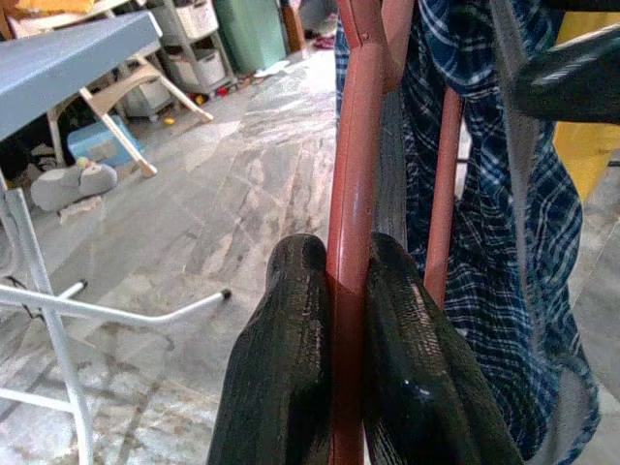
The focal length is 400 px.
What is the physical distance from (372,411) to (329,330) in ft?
0.049

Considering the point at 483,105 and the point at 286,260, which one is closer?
the point at 286,260

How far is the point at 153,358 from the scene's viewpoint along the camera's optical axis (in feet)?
3.403

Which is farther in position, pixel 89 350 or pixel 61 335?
pixel 89 350

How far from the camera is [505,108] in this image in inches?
6.09

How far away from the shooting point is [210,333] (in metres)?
1.056

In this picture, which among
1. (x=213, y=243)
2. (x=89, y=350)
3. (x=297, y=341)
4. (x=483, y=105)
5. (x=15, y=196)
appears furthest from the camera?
(x=213, y=243)

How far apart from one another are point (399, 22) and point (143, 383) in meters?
1.081

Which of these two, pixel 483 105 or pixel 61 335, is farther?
pixel 61 335

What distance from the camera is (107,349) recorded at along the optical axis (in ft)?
3.566

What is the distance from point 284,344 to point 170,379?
1048 millimetres

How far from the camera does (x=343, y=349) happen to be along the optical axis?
0.242ft

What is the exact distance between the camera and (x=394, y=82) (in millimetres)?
100

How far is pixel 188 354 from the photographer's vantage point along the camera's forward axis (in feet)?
3.364

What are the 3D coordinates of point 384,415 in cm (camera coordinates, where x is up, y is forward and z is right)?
(-2.8, 6.2, 1.1)

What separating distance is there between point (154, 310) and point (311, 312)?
1208 mm

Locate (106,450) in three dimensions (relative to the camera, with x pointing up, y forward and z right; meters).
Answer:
(-0.490, 0.885, -0.461)

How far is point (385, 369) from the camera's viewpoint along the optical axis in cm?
6.1

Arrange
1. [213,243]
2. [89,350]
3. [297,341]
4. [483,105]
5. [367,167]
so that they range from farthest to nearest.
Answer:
1. [213,243]
2. [89,350]
3. [483,105]
4. [367,167]
5. [297,341]

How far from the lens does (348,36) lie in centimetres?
9.4

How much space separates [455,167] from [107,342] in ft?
3.857

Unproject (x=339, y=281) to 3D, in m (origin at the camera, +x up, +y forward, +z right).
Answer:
(-0.009, 0.076, 0.005)
